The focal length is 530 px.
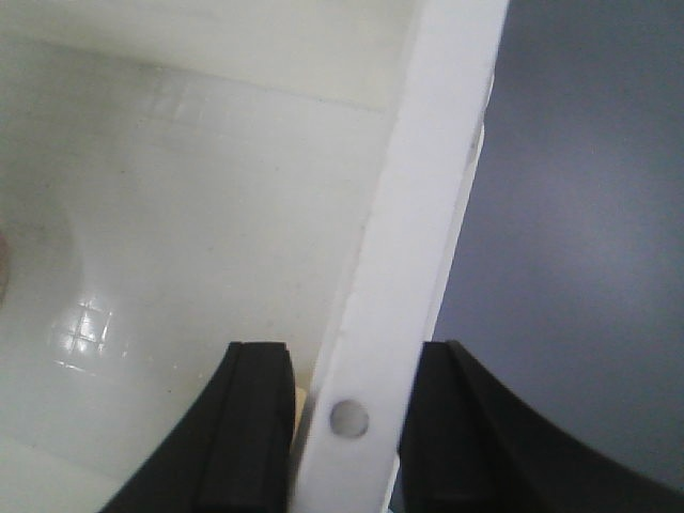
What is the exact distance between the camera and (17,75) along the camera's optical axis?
376mm

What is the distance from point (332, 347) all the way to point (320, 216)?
247 millimetres

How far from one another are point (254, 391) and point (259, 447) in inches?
0.62

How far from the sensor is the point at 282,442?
0.089 m

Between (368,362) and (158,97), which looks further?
(158,97)

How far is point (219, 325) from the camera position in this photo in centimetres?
32.5

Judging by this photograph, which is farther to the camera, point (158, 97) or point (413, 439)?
point (158, 97)

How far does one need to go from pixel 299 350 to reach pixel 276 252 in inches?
2.39

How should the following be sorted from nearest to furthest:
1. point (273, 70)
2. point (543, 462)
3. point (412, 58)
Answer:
1. point (543, 462)
2. point (412, 58)
3. point (273, 70)

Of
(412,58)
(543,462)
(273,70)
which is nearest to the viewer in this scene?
(543,462)

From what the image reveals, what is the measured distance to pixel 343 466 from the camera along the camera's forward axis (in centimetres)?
7.8

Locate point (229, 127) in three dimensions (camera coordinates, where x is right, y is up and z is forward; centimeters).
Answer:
(-7.2, 7.3, 34.2)

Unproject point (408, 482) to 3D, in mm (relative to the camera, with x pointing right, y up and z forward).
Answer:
(12, -43, 94)

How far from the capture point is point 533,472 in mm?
68

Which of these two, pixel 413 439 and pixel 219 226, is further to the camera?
pixel 219 226

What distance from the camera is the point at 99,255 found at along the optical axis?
347 mm

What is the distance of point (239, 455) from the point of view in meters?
0.077

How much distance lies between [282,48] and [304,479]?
24.2 centimetres

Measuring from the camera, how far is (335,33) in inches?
9.70

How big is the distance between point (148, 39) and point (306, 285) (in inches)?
6.83

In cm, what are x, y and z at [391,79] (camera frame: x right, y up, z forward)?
(2.6, 8.5, 27.8)

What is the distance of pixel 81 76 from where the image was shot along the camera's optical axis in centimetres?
36.5

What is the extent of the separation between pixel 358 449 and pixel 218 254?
10.53 inches
